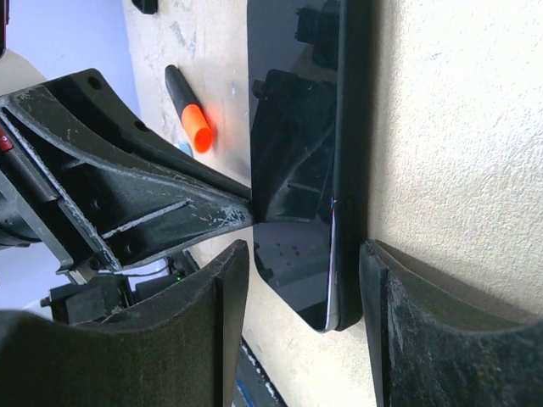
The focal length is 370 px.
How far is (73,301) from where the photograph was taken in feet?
1.34

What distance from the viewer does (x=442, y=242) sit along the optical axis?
0.11 m

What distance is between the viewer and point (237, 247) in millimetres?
132

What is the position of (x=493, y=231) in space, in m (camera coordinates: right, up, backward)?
(0.062, -0.008, -0.097)

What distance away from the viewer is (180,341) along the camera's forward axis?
0.07m

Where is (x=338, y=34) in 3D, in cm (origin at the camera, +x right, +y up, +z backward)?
(2.2, 5.5, -11.9)

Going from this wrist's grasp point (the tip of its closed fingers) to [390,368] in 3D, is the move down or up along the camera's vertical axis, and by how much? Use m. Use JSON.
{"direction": "down", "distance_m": 0.023}

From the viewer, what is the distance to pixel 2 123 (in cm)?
17.5

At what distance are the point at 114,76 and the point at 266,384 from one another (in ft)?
1.70

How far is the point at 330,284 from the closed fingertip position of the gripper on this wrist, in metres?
0.02

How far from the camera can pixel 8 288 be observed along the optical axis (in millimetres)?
657

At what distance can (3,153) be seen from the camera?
18.3cm

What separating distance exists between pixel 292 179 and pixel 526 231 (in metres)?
0.09

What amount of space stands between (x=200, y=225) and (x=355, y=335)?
97 mm

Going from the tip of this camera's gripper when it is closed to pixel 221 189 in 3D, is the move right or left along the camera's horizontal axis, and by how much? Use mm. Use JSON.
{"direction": "left", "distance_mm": 39}

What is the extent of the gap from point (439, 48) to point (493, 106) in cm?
2.4

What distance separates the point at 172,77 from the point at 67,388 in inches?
12.93

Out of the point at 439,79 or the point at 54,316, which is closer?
the point at 439,79

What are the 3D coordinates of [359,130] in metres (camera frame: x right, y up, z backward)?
(0.032, 0.026, -0.130)

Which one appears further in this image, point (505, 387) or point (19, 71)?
point (19, 71)

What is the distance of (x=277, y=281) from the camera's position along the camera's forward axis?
18.9 cm

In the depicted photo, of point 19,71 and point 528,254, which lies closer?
point 528,254

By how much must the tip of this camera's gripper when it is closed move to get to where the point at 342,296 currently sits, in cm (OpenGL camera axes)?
(1.7, -2.1, -0.3)

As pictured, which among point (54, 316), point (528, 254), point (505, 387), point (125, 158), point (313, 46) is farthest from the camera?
point (54, 316)

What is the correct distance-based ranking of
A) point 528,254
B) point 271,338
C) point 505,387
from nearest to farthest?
point 505,387, point 528,254, point 271,338

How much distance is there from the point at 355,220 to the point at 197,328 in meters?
0.08

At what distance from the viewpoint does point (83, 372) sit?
1.81 inches
